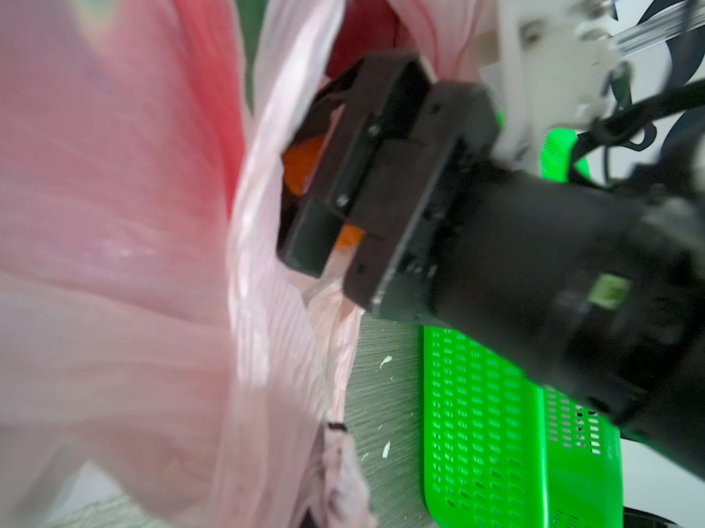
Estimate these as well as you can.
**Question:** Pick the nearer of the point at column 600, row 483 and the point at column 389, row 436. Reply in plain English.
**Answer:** The point at column 389, row 436 is nearer.

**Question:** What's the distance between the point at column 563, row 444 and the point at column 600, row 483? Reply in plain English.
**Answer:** Somewhere around 4.3 cm.

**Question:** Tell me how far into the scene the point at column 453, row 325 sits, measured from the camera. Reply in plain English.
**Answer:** I'd say 9.9 cm.

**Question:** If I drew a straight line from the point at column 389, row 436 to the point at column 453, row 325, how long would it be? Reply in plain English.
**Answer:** That's roughly 18.5 cm.

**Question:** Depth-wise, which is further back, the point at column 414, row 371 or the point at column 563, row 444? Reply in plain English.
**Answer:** The point at column 563, row 444 is deeper.

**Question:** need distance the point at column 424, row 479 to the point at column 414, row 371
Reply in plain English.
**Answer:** About 8.3 cm, straight-line.

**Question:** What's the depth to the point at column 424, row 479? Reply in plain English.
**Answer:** It's 27.9 cm away.

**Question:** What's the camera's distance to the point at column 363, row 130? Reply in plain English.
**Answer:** I'd say 8.8 cm.

